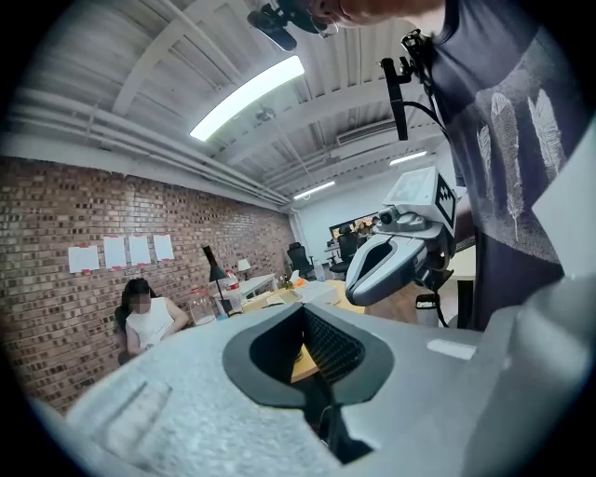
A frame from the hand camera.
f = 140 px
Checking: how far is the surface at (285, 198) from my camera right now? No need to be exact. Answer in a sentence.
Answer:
The surface at (285, 198) sits about 14 ft away.
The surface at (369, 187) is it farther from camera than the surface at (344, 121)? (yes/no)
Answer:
yes
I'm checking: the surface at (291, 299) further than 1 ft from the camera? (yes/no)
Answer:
yes
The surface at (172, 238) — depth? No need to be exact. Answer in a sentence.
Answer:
The camera is 4 ft from the surface at (172, 238).
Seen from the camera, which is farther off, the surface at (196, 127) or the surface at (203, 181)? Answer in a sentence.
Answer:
The more distant is the surface at (203, 181).
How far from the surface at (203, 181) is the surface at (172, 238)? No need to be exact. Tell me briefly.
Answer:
Around 4 ft.
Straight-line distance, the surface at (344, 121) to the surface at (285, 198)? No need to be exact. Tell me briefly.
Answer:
9 ft or so.
